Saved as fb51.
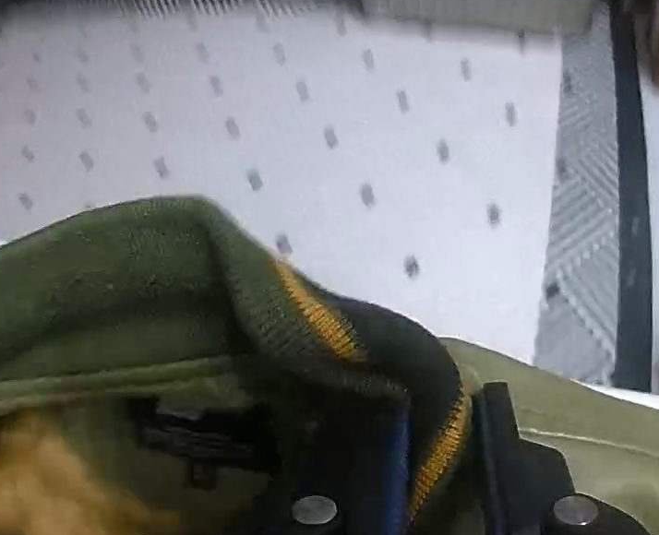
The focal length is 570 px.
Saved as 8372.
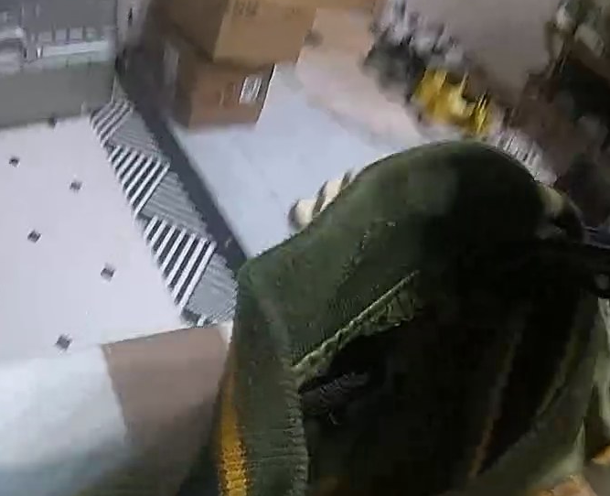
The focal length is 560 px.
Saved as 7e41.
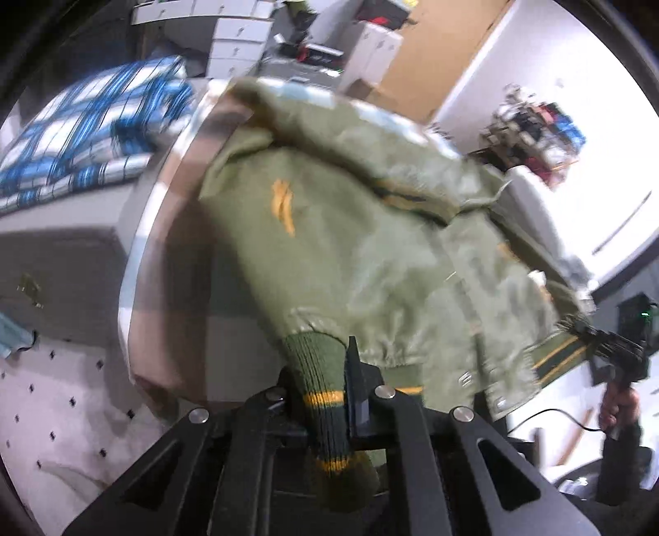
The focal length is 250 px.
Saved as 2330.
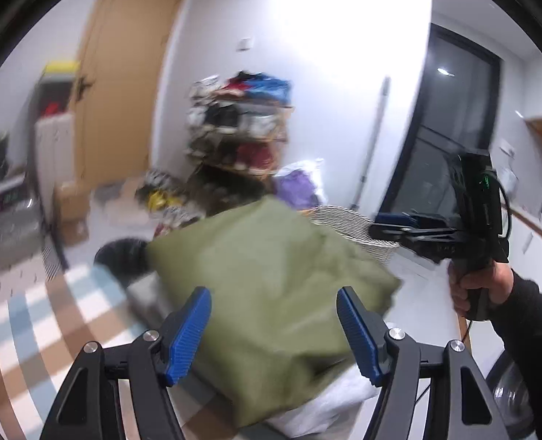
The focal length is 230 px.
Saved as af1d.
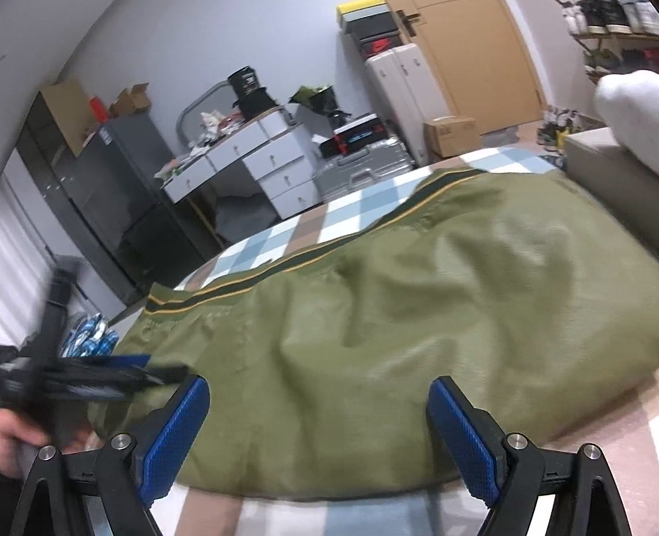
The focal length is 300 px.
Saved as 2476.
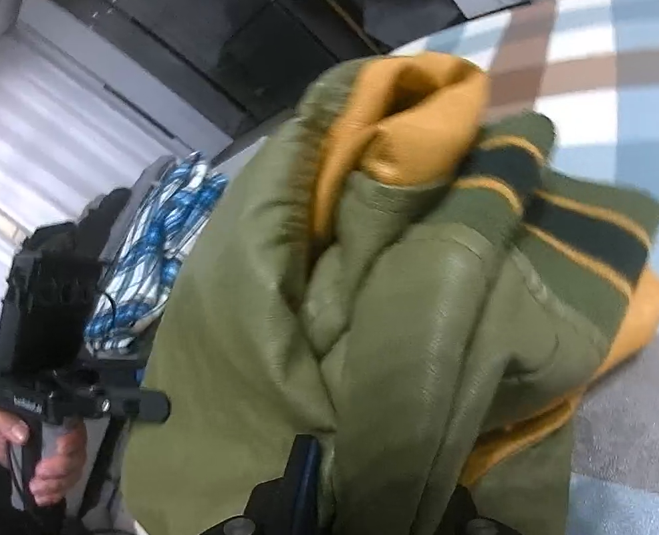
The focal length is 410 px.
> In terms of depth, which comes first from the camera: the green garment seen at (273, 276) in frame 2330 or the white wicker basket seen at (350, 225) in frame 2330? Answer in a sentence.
Looking at the green garment seen at (273, 276) in frame 2330 and the white wicker basket seen at (350, 225) in frame 2330, what sits nearer the lens is the green garment.
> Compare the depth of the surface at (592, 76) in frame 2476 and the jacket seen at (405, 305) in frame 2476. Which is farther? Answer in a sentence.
In terms of distance to the camera, between the surface at (592, 76) in frame 2476 and the jacket seen at (405, 305) in frame 2476 the larger belongs to the surface at (592, 76) in frame 2476.
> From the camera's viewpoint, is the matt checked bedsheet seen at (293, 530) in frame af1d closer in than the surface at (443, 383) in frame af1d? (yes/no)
no
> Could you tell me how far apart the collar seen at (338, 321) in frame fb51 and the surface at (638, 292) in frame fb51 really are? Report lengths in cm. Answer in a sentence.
Measured point to point, the collar seen at (338, 321) in frame fb51 and the surface at (638, 292) in frame fb51 are 71.2 cm apart.
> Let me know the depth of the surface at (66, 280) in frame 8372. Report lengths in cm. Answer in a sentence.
From the lens, the surface at (66, 280) in frame 8372 is about 85.6 cm away.
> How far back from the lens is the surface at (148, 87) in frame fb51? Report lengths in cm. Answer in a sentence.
The z-distance from the camera to the surface at (148, 87) in frame fb51 is 115.7 cm.
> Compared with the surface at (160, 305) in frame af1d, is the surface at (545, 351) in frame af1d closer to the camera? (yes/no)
yes
